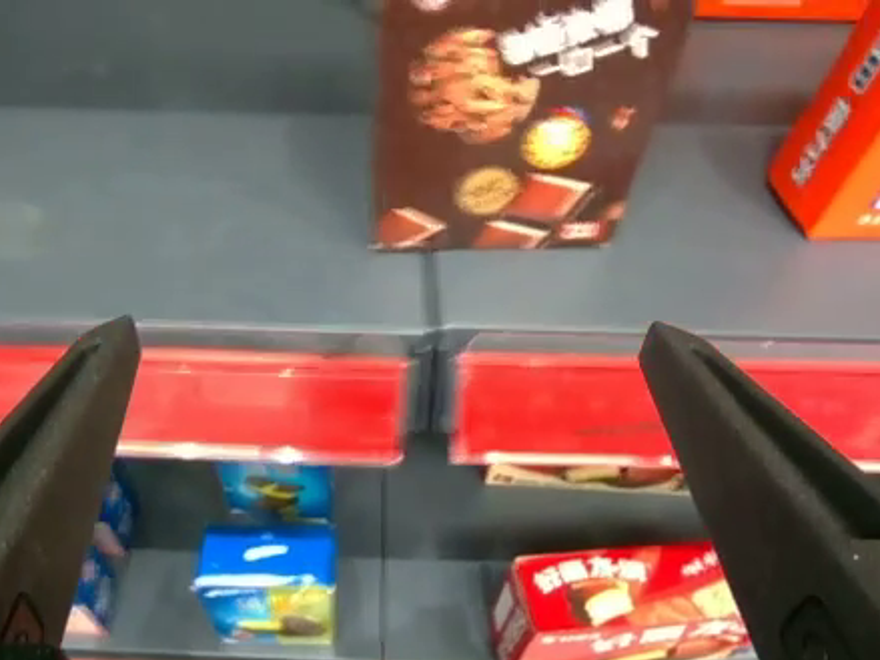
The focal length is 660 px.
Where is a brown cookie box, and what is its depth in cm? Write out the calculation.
Position in the image: (532, 121)
Edge pixels: (377, 125), (652, 125)
Apparent size = 652 - 377 = 275 px
Real size ~ 8.7 cm
Distance from the camera = focal length * real size / apparent size = 660 * 8.7 / 275 = 20.9 cm
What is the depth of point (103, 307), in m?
0.236
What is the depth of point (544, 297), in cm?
23.1
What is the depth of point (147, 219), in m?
0.266
